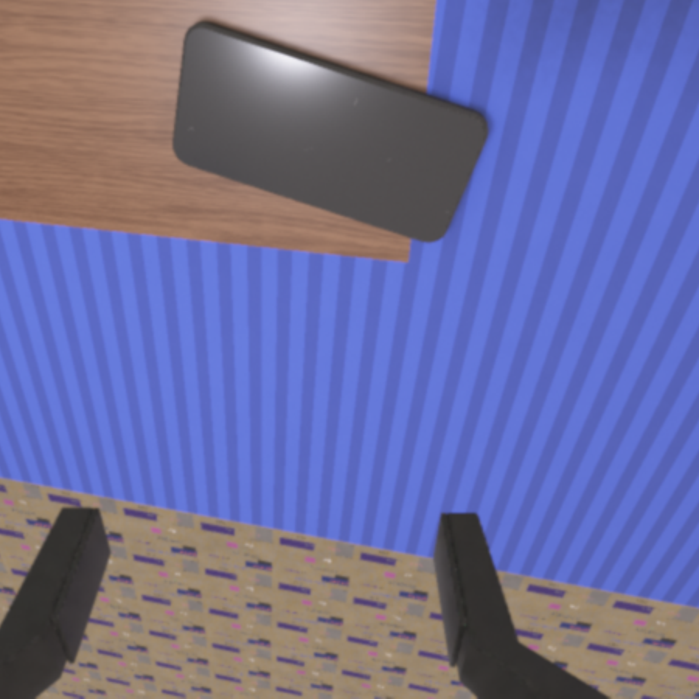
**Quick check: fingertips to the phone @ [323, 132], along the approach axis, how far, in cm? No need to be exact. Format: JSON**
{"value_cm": 24}

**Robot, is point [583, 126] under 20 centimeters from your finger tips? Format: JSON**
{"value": false}

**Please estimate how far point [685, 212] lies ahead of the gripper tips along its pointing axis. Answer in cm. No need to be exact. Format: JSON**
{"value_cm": 22}

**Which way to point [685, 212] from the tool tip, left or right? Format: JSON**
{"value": "right"}

